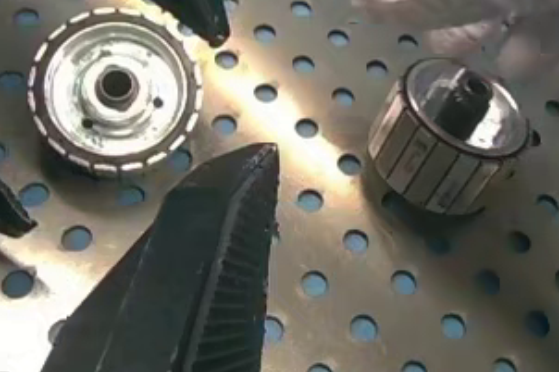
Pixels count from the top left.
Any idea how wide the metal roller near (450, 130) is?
3.6cm
